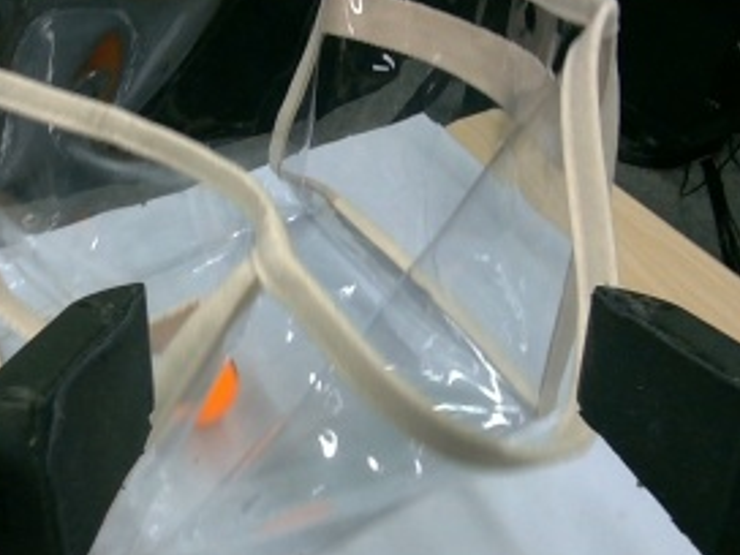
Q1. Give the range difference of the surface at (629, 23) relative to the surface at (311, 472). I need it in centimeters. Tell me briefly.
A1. by 111.0 centimeters

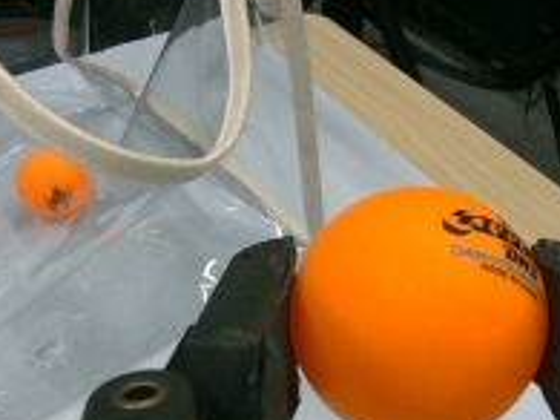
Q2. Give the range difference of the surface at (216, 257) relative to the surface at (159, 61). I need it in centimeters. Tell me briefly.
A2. by 10.1 centimeters

